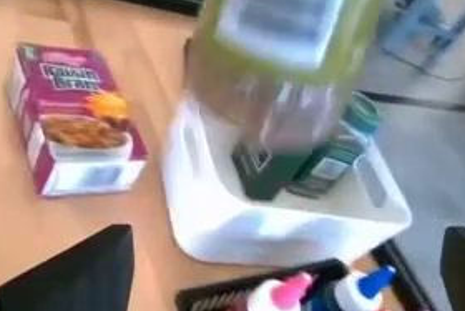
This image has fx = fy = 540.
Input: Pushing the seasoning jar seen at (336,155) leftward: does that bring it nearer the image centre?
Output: yes
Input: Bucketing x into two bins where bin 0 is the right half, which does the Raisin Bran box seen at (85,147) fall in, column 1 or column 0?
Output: column 1
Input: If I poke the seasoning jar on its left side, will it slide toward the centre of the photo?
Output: no
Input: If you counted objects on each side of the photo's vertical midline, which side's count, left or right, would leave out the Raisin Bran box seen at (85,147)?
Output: right
